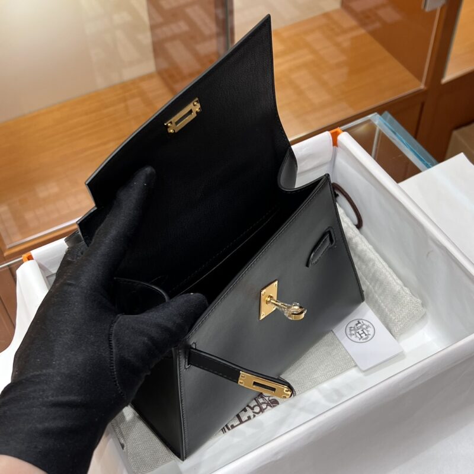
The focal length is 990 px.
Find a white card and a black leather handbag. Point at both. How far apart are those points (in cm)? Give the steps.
White card: at (366, 338), depth ≈ 78.6 cm
Black leather handbag: at (227, 244), depth ≈ 75.0 cm
Offset in the image plane ≈ 13.4 cm
Depth offset = 78.6 - 75.0 = 3.6 cm
Straight-line distance = sqrt(offset in the image plane^2 + depth offset^2) = sqrt(13.4^2 + 3.6^2) = 13.9 cm
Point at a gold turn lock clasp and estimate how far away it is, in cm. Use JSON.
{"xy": [264, 386], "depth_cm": 68.6}
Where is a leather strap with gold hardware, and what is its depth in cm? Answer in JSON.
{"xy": [240, 375], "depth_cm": 67.0}
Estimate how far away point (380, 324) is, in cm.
79.8
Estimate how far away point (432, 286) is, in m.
0.788
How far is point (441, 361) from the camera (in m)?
0.695
